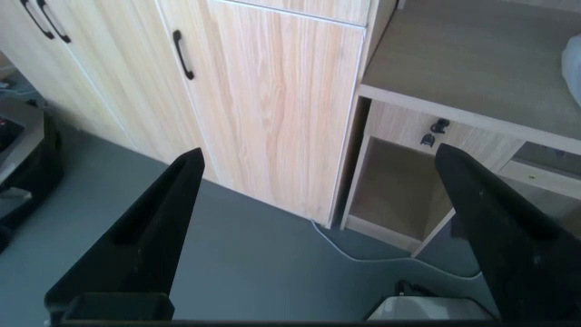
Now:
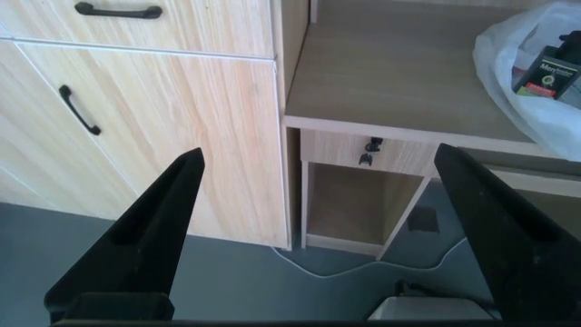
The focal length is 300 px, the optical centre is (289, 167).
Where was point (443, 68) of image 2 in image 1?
[526, 67]
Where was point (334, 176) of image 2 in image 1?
[385, 167]
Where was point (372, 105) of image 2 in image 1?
[446, 88]
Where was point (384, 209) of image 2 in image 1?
[430, 207]
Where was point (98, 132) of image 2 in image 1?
[192, 77]
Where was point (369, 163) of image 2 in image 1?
[430, 144]
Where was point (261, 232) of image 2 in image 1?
[307, 202]
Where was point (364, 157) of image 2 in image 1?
[427, 138]
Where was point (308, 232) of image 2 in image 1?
[350, 212]
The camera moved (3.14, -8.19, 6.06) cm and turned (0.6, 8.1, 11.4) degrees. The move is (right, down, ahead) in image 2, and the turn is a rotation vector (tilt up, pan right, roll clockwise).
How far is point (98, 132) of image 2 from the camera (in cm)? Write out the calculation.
Match in image 1: (192, 77)
Lens distortion: small
With the camera's turn undone = (192, 77) rotated by (-0.6, -8.1, -11.4) degrees = (126, 101)
Shift in y = 101 - 132 = -31 px
Pixels from centre = 101 - 167 = -66 px
Depth = (focal length × move down - pixels from centre × move ahead) / shift = (300 × (-8.19) - (-66) × 6.06) / (-31) = (-2457 - (-399.96)) / (-31) = -2057.04 / (-31) = 66.4 cm
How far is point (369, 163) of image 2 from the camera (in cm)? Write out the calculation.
Match in image 1: (430, 144)
Lens distortion: small
With the camera's turn undone = (430, 144) rotated by (-0.6, -8.1, -11.4) degrees = (375, 126)
Shift in y = 126 - 163 = -37 px
Pixels from centre = 126 - 167 = -41 px
Depth = (focal length × move down - pixels from centre × move ahead) / shift = (300 × (-8.19) - (-41) × 6.06) / (-37) = (-2457 - (-248.46)) / (-37) = -2208.54 / (-37) = 59.7 cm
